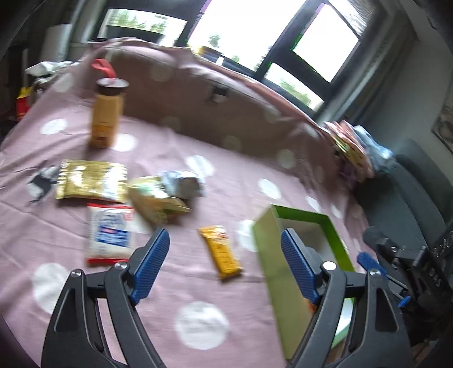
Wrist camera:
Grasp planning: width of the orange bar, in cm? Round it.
Approx. 4 centimeters.
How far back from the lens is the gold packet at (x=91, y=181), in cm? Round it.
Approx. 22 centimeters.
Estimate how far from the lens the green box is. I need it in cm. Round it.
Approx. 35 centimeters.
